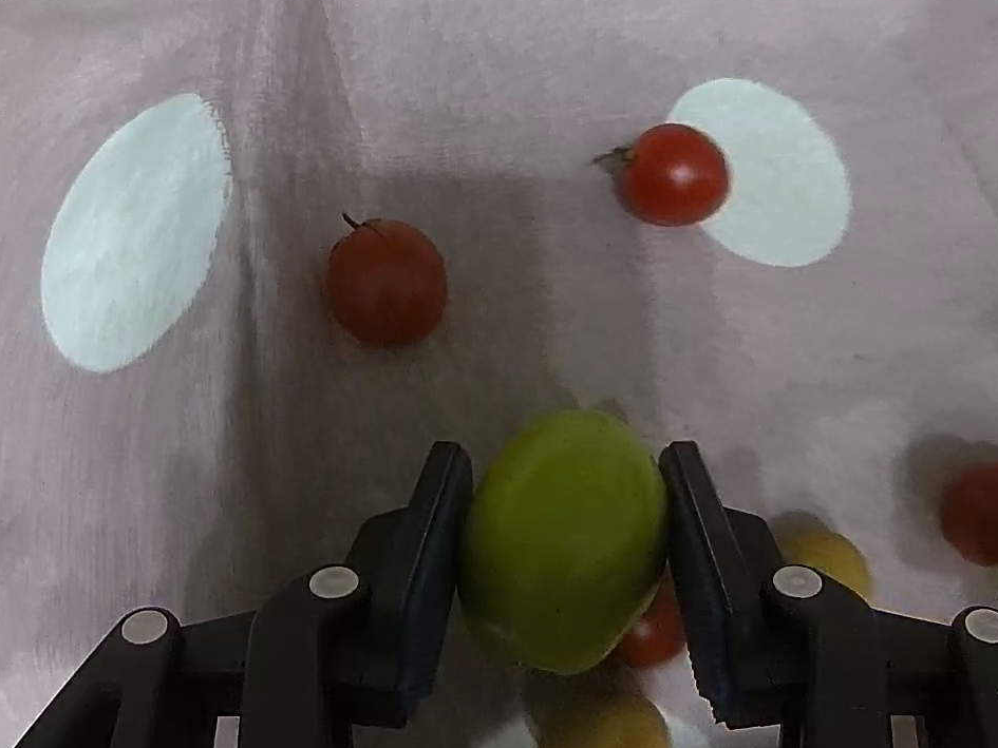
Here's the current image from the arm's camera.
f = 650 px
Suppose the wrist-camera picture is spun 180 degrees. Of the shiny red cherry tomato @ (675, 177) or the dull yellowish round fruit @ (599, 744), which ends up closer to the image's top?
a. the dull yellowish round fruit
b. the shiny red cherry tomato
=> a
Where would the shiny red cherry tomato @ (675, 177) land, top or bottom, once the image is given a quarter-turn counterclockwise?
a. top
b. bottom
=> a
